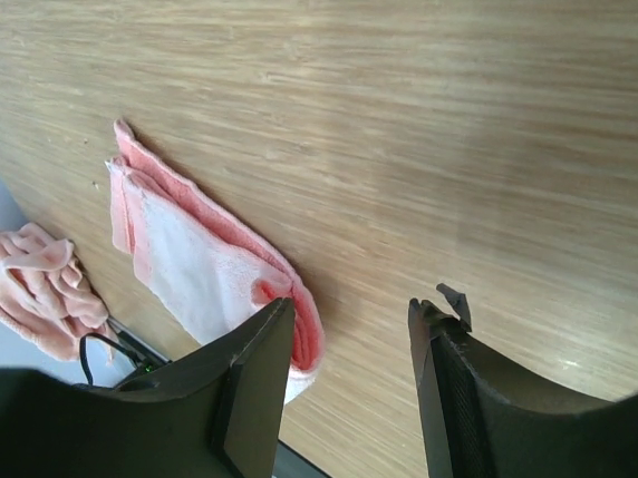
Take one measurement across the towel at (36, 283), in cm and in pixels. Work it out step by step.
Actual size ≈ 20.4 cm
Edge pixels: (9, 231), (76, 357)
Apparent size = sqrt((76 - 9)^2 + (357 - 231)^2) = 143 px
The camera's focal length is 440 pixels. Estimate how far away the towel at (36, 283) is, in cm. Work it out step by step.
Distance = focal length * actual size / apparent size = 440 * 20.4 / 143 = 62.8 cm
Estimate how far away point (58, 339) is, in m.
0.63
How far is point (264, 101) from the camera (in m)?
0.18
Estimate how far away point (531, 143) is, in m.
0.12
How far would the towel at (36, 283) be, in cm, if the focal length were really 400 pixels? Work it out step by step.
Distance = focal length * actual size / apparent size = 400 * 20.4 / 143 = 57.1 cm
